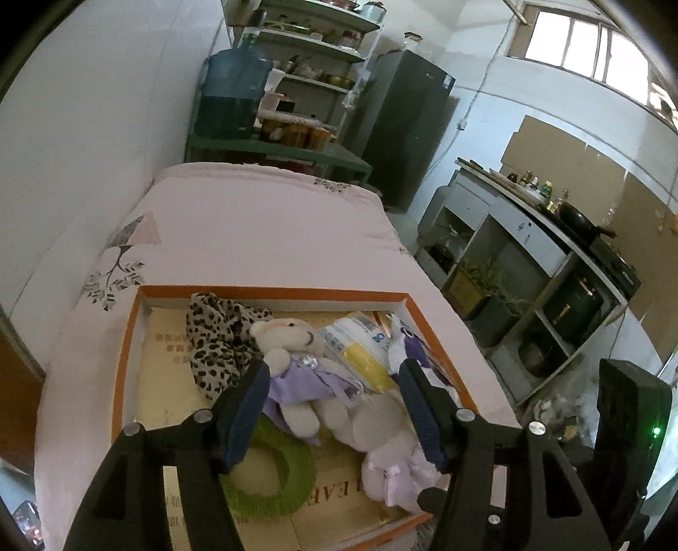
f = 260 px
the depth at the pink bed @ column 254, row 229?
~14.5 inches.
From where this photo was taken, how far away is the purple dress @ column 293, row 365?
~6.5 inches.
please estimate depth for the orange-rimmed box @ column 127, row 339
~5.9 inches.
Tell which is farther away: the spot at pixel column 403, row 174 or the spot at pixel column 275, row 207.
The spot at pixel column 403, row 174.
